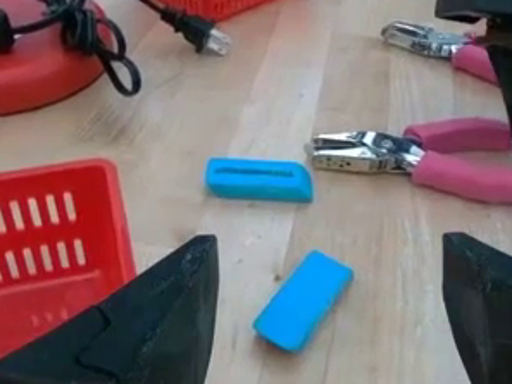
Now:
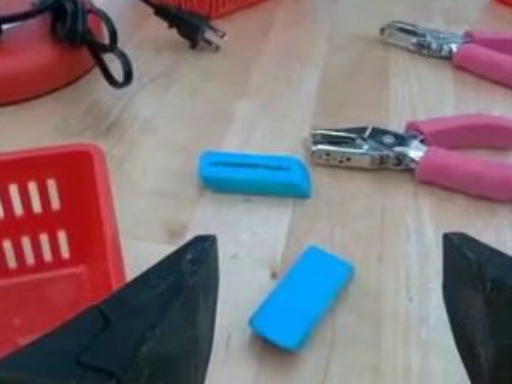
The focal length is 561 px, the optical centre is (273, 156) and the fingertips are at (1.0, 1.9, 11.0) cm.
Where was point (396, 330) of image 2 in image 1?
[392, 331]
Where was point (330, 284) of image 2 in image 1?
[330, 288]
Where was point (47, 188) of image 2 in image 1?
[64, 201]
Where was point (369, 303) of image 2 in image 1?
[368, 306]
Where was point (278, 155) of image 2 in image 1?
[281, 161]
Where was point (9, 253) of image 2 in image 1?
[29, 261]
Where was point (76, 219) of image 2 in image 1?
[91, 229]
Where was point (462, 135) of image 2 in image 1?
[459, 138]
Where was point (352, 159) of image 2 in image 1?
[352, 163]
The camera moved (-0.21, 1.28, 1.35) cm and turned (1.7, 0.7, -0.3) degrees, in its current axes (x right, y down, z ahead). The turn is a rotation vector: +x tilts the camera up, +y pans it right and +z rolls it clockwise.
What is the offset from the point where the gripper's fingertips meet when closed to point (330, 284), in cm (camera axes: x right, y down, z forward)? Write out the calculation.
Match in image 1: (330, 288)
Lens distortion: small
Corrected for the turn = (330, 288) rotated by (-1.7, -0.7, 0.3) degrees = (323, 306)
Parallax in y = 306 - 284 = 22 px
Pixels from centre = 306 - 156 = 150 px
Depth = (focal length × move down - pixels from centre × move ahead) / parallax = (561 × 1.28 - 150 × 1.35) / 22 = (718.08 - 202.5) / 22 = 515.58 / 22 = 23.4 cm
Right of the camera = (x - centre x) × depth / focal length = (330 - 273) × 23.4 / 561 = 2.4 cm
Down from the camera = (y - centre y) × depth / focal length = (284 - 156) × 23.4 / 561 = 5.3 cm
Offset = (right, down, depth) - fingertips = (2.4, 5.3, 23.4) - (1.0, 1.9, 11.0) = (1.4, 3.4, 12.4) cm
Between the fingers? no
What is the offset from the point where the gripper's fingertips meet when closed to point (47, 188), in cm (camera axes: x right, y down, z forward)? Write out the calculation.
Match in image 1: (64, 201)
Lens distortion: small
Corrected for the turn = (64, 201) rotated by (-1.7, -0.7, 0.3) degrees = (55, 217)
Parallax in y = 217 - 188 = 29 px
Pixels from centre = 217 - 156 = 61 px
Depth = (focal length × move down - pixels from centre × move ahead) / parallax = (561 × 1.28 - 61 × 1.35) / 29 = (718.08 - 82.35) / 29 = 635.73 / 29 = 21.9 cm
Right of the camera = (x - centre x) × depth / focal length = (47 - 273) × 21.9 / 561 = -8.8 cm
Down from the camera = (y - centre y) × depth / focal length = (188 - 156) × 21.9 / 561 = 1.2 cm
Offset = (right, down, depth) - fingertips = (-8.8, 1.2, 21.9) - (1.0, 1.9, 11.0) = (-9.8, -0.7, 10.9) cm
Between the fingers? no
